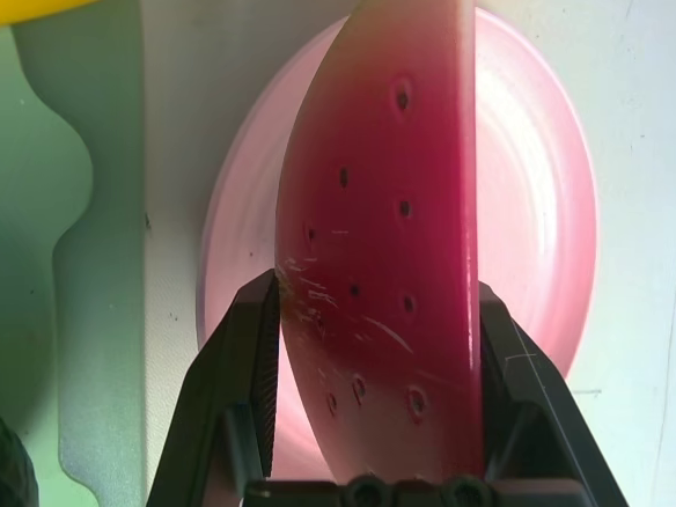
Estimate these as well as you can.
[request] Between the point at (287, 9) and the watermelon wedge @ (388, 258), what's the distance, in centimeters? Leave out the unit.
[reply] 10.5
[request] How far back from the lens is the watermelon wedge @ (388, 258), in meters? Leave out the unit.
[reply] 0.084
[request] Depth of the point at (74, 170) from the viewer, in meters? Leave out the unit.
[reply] 0.120
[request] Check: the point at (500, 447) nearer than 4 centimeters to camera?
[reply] No
